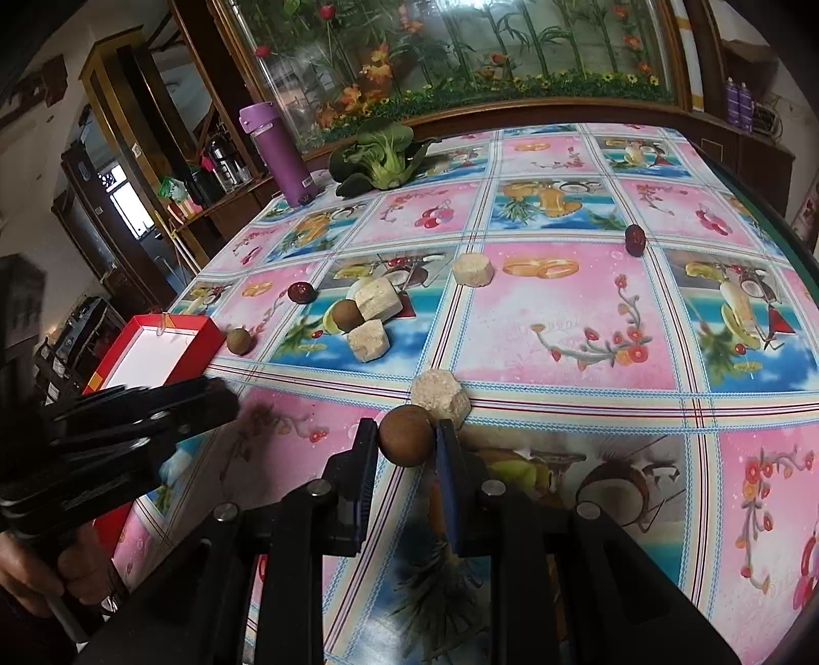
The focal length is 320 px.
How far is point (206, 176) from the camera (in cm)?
131.7
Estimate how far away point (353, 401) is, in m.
0.176
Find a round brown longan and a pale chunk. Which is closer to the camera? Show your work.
Round brown longan: pixel (406, 441), depth ≈ 11.3 cm
Pale chunk: pixel (441, 396), depth ≈ 13.9 cm
Comparison: 11.3 < 13.9
Answer: round brown longan
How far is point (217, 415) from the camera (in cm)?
14.0
